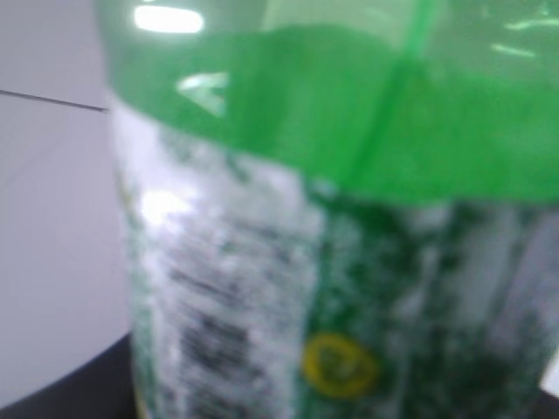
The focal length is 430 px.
- Depth to pixel (23,206), please.
- 38.0cm
- Along the camera's optical axis, how much farther is pixel (9,201) than pixel (48,402)?
- 31.2cm
- From the camera, how far is pixel (45,295)?
- 40.4cm
- Give me the depth of pixel (79,37).
- 35.2cm
- What depth does the camera see pixel (92,37) at?
- 35.1cm
- Based on this photo, what's the distance between pixel (17,305) and pixel (79,37)?
- 24.9cm
- distance camera pixel (17,305)
- 40.1cm
